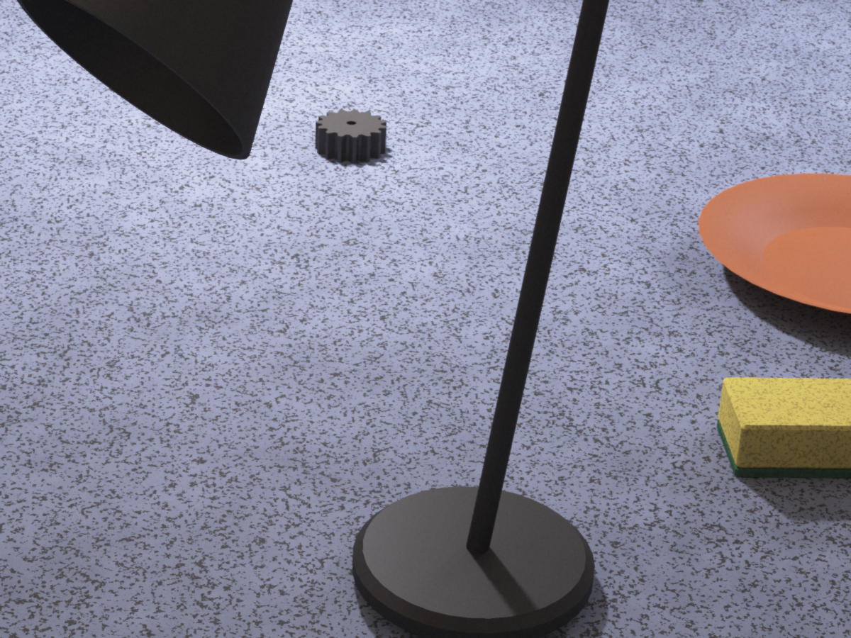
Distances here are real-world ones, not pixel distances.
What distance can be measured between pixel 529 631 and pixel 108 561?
0.725 feet

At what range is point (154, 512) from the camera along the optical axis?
1019 mm

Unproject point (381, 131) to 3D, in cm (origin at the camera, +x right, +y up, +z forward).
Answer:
(-3.3, 14.2, 143.7)

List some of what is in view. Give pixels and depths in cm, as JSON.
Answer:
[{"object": "gear", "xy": [350, 136], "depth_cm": 142.0}]

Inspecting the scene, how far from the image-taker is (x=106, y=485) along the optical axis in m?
1.039

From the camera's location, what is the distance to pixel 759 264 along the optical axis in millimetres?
1301

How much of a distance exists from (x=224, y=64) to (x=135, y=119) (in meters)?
0.844

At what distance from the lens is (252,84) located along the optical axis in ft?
2.192

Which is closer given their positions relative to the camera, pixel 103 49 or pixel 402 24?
pixel 103 49

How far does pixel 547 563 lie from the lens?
0.966m

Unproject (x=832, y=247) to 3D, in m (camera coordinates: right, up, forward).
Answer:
(0.285, 0.050, 1.333)

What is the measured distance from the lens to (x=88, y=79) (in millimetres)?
1548

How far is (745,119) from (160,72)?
2.923 feet

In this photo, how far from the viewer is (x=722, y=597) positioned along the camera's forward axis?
979mm

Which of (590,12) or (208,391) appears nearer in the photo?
(590,12)

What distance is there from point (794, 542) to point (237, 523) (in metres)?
0.299

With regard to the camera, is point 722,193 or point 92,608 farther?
point 722,193

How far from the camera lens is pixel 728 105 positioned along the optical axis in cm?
156.5
